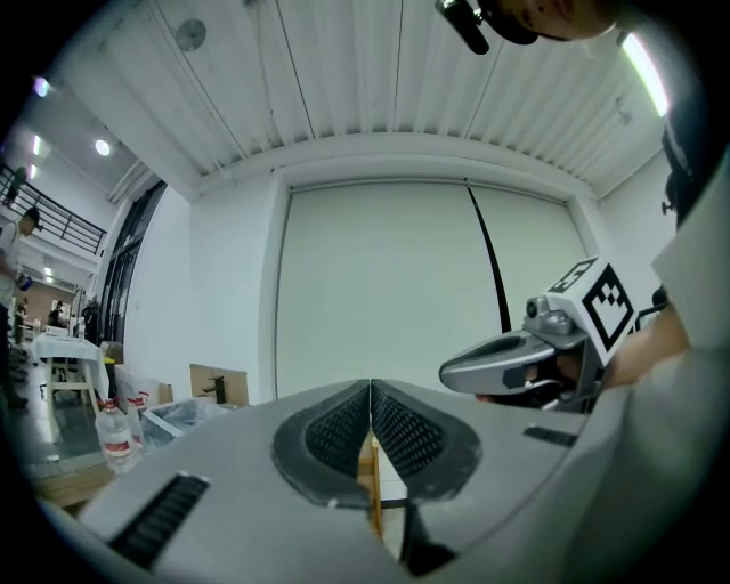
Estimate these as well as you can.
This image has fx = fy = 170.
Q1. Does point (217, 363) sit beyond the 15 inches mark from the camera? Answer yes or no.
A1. Yes

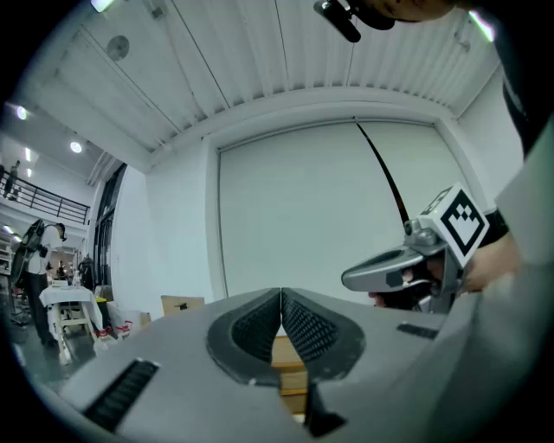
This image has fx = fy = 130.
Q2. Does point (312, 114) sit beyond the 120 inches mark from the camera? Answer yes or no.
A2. No

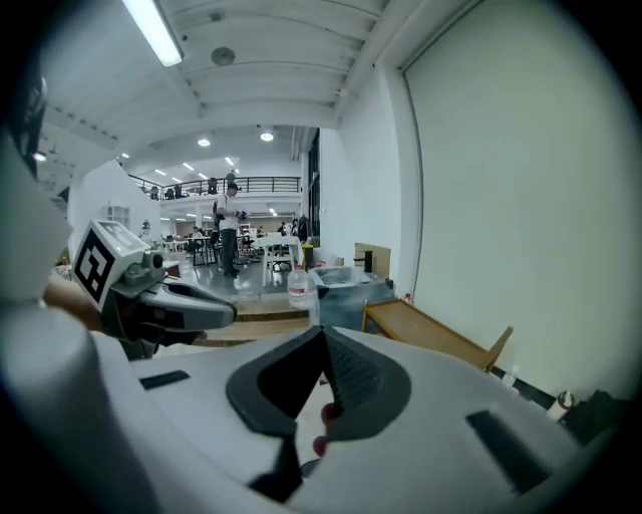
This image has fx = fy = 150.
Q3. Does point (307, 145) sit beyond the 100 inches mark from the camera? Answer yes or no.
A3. Yes

